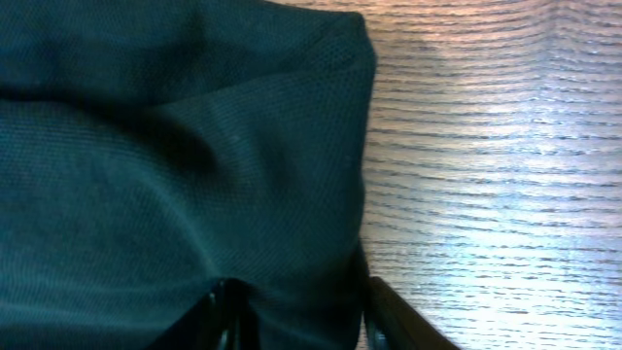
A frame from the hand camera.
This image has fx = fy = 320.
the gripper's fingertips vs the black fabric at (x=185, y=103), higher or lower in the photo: lower
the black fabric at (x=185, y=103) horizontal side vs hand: left
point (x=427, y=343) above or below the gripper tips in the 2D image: below
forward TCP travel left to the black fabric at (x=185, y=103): 1.4 cm
